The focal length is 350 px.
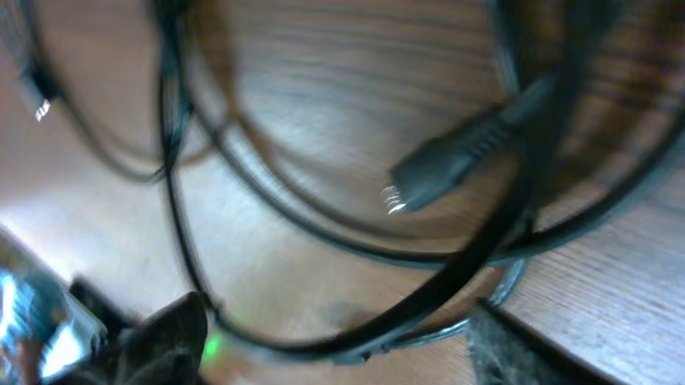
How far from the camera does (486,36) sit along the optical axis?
8.8 centimetres

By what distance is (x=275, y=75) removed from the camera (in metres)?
0.130

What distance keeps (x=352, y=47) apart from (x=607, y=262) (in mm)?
97

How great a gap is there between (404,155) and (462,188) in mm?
22

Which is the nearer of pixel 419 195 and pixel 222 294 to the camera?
pixel 419 195

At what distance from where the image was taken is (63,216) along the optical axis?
0.354 meters

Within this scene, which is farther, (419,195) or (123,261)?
(123,261)

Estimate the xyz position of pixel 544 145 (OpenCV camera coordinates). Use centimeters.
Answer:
(5.5, -1.2, 9.2)

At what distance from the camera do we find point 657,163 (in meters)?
0.081

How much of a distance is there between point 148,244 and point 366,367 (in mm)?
189

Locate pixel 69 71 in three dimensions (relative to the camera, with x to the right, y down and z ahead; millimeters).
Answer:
(-169, -75, 215)

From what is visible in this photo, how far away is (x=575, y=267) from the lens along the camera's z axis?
0.101 meters

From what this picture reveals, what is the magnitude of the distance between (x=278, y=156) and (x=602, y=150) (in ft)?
0.362

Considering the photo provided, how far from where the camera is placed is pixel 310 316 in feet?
0.609

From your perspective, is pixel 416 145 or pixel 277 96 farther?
pixel 277 96

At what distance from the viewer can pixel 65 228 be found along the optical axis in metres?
0.369

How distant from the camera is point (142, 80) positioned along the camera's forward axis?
17.8cm

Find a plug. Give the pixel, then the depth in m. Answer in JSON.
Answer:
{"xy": [439, 166], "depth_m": 0.109}
